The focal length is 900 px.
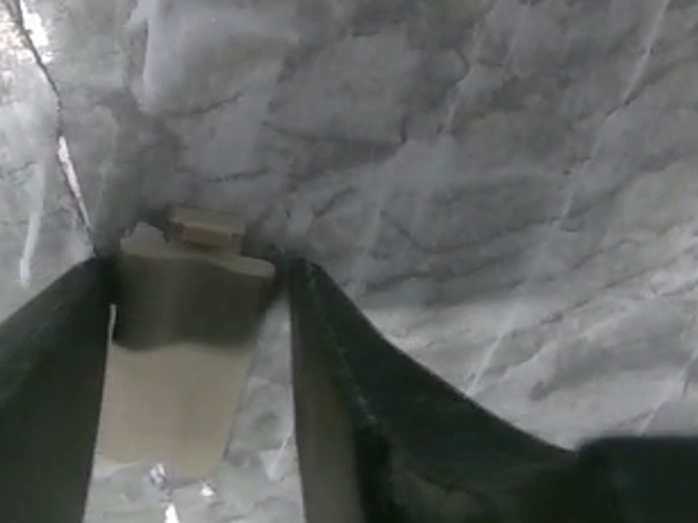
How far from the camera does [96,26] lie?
0.12 metres

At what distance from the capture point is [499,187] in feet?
0.47

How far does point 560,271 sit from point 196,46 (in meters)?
0.07

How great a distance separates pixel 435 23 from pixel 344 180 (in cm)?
2.8

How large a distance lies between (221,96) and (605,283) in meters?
0.07

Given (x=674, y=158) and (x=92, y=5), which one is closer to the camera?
(x=92, y=5)

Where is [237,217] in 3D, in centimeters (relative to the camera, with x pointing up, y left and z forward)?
(0.7, 1.8, 14.3)

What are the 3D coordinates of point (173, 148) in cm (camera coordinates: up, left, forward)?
(1.7, 2.7, 13.5)

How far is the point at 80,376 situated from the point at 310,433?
3.5cm

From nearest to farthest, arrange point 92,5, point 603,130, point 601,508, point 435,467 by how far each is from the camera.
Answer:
1. point 601,508
2. point 435,467
3. point 92,5
4. point 603,130

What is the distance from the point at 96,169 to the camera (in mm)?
136

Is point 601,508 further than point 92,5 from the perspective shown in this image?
No

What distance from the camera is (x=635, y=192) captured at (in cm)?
14.8

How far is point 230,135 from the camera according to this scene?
13.4 cm

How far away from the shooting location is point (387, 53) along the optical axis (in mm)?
129

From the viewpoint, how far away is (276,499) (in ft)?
0.60

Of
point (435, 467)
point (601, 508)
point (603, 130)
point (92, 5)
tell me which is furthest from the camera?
point (603, 130)

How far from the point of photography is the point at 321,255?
149 mm

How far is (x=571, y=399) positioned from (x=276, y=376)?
0.05 meters

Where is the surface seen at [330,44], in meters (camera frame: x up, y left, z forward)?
(0.031, 0.003, 0.128)

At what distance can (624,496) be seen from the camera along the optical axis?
35 mm

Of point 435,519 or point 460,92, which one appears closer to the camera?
point 435,519
